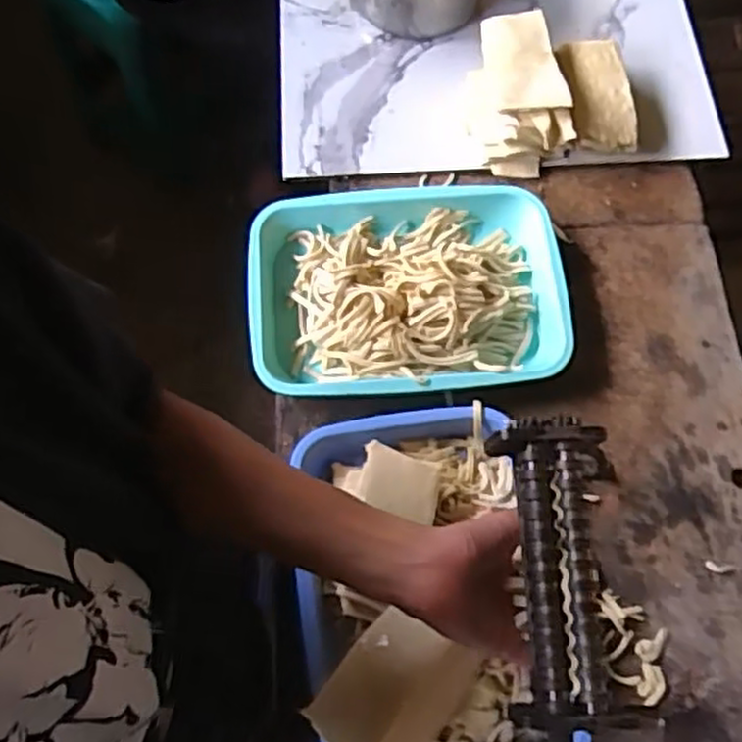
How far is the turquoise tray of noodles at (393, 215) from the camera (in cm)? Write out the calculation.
Opposite edges: (246, 306), (568, 284)
Real size ≈ 33.0 cm
Size in pixels = √((568 - 246)² + (306 - 284)²) = 323 px
Focal length ≈ 740 px
Depth = focal length × real size / size in pixels = 740 × 33.0 / 323 = 75.6 cm
